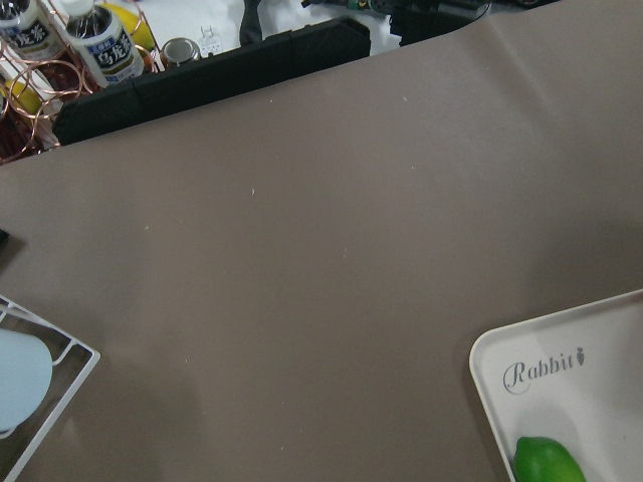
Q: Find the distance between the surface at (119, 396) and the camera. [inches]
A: Around 17.1 in
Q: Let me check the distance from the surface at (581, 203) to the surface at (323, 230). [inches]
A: Around 11.2 in
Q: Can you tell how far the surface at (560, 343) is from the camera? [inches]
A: Around 17.9 in
